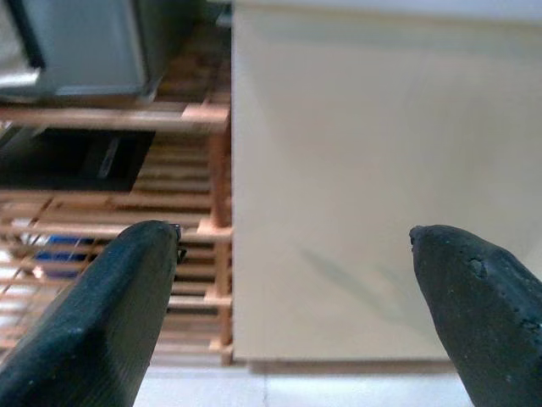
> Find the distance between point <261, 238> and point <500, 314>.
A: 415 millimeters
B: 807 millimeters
A
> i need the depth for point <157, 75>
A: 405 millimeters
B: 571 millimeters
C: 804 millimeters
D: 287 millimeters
A
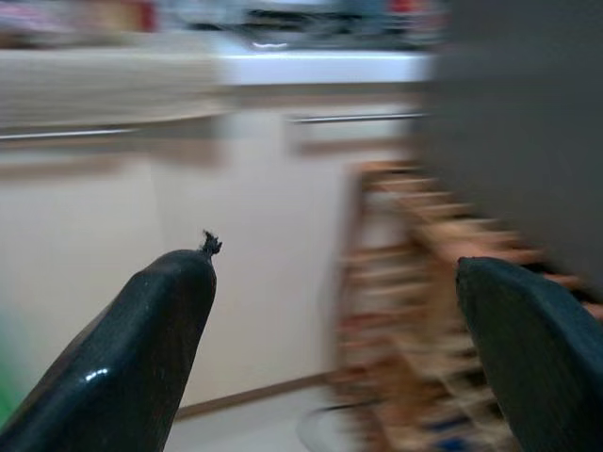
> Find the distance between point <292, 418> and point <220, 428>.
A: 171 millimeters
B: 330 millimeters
A
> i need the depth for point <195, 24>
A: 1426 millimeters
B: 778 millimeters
B
